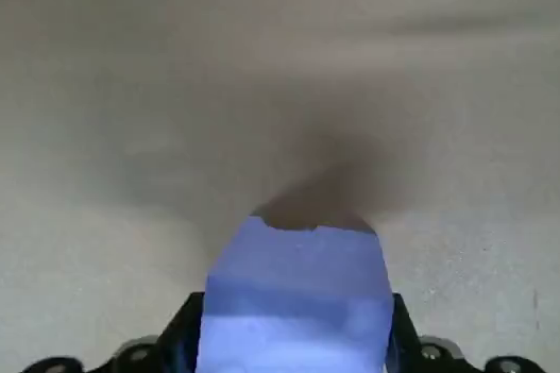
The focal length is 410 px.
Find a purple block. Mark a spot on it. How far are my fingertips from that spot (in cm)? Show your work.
Where the fingertips would meet: at (298, 305), depth ≈ 15.6 cm
Purple block: at (300, 300), depth ≈ 12.0 cm
Forward = object depth − fingertip depth = 12.0 − 15.6 = -3.6 cm
Right of the fingertips ≈ 0.2 cm
Down from the fingertips ≈ -1.4 cm
Distance = √(forward² + right² + down²) = √((-3.6)² + 0.2² + (-1.4)²) = 3.9 cm
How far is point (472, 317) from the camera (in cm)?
18.6
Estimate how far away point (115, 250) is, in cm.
18.5
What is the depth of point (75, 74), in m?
0.172
